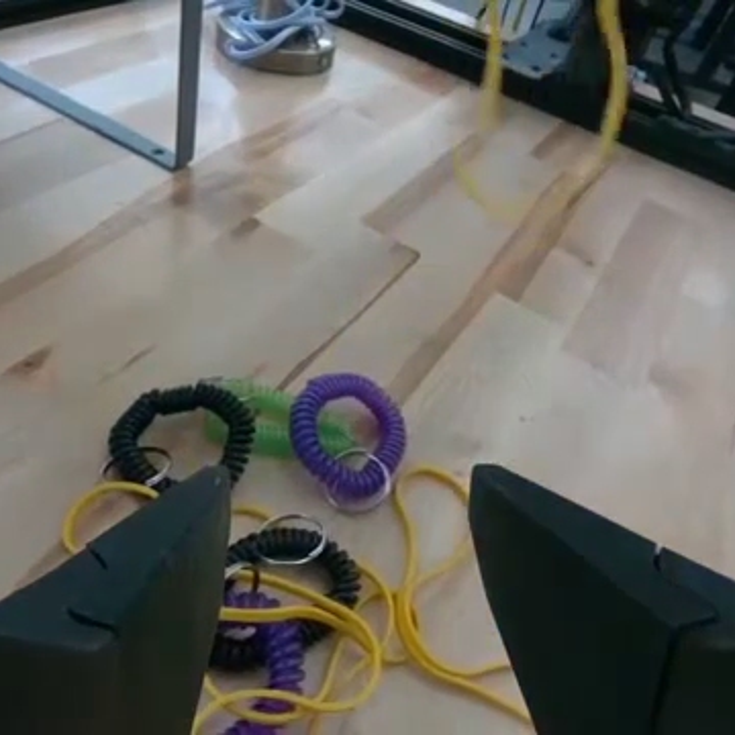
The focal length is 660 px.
Spin the picture half a turn in its own plane. Which side of the purple coil at (350, 427) is the black coil at (178, 421) on then, right or left?
right
If the image were rotated 180 degrees, which side of the purple coil at (350, 427) would the black coil at (178, 421) be on, right or left?
right
